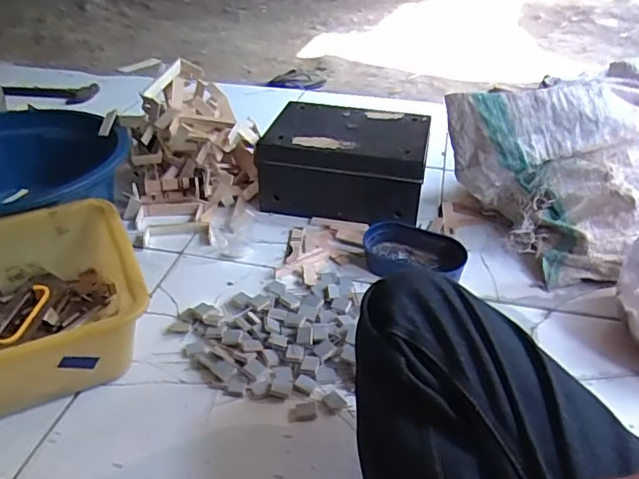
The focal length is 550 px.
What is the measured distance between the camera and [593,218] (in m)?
0.84

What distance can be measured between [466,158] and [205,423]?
1.818ft

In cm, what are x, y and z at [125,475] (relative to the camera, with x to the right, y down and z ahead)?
(-19.8, 24.2, 56.5)

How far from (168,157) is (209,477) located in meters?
0.58

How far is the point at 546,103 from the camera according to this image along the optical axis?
0.78 metres

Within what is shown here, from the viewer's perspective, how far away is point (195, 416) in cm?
62.2

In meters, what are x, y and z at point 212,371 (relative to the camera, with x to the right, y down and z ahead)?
(-0.130, 0.160, 0.666)

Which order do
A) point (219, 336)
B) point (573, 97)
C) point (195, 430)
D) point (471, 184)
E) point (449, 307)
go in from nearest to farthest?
point (449, 307) → point (195, 430) → point (219, 336) → point (573, 97) → point (471, 184)

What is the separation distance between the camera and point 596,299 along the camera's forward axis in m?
0.79

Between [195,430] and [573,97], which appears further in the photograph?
[573,97]

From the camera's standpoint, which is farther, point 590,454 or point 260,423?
point 260,423

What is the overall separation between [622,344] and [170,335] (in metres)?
0.60

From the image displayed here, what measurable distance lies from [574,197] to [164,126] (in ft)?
2.18

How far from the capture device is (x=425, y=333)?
457 mm

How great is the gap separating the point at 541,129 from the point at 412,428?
0.54 metres

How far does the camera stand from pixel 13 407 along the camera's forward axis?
61.1 cm

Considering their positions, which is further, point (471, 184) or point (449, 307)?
point (471, 184)

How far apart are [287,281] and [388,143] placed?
291 mm

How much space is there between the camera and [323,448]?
0.59 meters

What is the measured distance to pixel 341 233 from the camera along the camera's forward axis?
89.4cm

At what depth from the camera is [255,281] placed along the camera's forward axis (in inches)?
32.50

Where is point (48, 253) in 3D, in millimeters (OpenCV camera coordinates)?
(-375, 20, 769)

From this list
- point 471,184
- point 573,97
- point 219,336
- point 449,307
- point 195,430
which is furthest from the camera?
point 471,184
